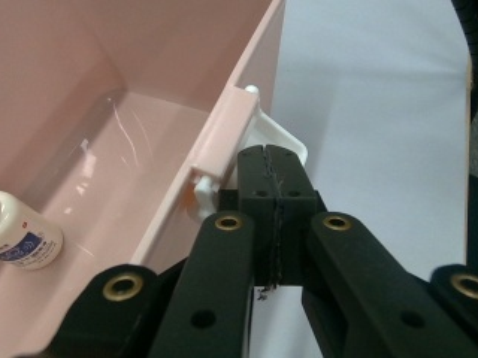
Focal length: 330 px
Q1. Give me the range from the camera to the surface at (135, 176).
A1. Roughly 234 mm.

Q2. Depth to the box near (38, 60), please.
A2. Roughly 211 mm.

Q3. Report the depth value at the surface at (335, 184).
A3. Roughly 229 mm.

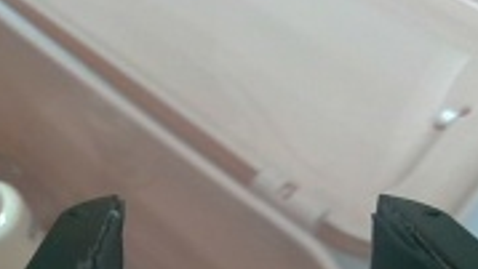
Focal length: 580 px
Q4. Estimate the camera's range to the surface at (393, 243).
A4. Roughly 88 mm.

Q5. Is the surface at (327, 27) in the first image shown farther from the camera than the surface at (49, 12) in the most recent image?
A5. Yes.

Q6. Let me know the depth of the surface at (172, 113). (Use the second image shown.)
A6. Roughly 173 mm.

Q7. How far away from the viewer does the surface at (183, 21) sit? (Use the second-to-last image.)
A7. Roughly 201 mm.

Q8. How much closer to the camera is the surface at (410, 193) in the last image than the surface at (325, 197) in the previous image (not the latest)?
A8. 44 mm.

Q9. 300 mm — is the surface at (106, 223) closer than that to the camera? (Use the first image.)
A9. Yes.

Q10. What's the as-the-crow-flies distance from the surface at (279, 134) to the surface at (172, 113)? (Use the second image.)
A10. Roughly 46 mm.

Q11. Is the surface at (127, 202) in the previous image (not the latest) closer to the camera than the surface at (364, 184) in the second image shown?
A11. No.

